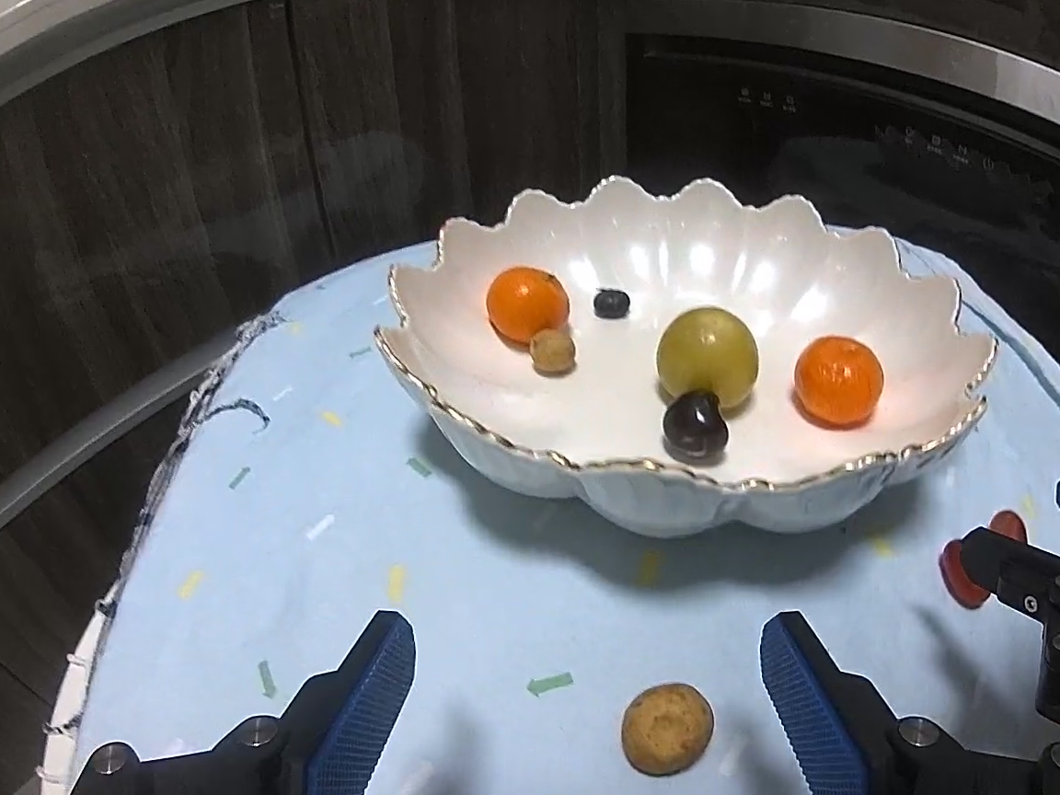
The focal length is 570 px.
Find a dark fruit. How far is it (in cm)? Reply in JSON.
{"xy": [693, 425], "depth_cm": 22.8}
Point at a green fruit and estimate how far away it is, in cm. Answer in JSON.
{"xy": [707, 353], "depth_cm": 23.8}
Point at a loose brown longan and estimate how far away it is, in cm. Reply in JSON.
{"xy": [668, 729], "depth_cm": 14.4}
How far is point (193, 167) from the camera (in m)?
0.347
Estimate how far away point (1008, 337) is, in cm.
31.2
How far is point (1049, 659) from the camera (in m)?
0.094
